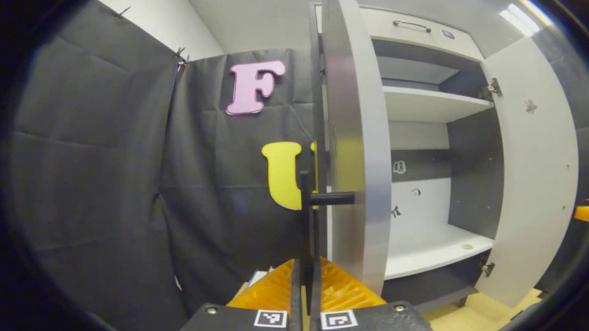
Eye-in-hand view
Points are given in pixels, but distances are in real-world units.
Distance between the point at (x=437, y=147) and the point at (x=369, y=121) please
52.9 cm
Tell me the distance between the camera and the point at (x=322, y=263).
11.9 cm
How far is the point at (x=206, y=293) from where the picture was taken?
73.5 cm
